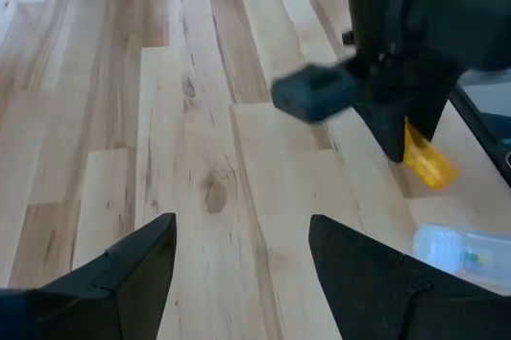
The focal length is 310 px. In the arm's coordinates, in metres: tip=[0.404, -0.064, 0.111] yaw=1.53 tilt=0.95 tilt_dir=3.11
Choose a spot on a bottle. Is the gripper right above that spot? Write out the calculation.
Bottle: pixel (480, 255)
Going straight down, the gripper lands at: (238, 305)
Error right in the image ~ 0.170 m
Error up in the image ~ 0.029 m
Image right, in the arm's axes = (cos(yaw), sin(yaw)) = (cos(1.53), sin(1.53)) = (0.041, 0.999)
Image up, in the arm's axes = (-sin(yaw), cos(yaw)) = (-0.999, 0.041)
Move = error right * image right + error up * image up = 0.170 * (0.041, 0.999) + 0.029 * (-0.999, 0.041) = (-0.022, 0.171) m
Goal = tip + move = (0.404, -0.064) + (-0.022, 0.171) = (0.382, 0.107) m
Distance to move = sqrt((-0.022)**2 + 0.171**2) = 0.172 m
Lined up (within 0.02 m)? 0.172 >= 0.02, so no
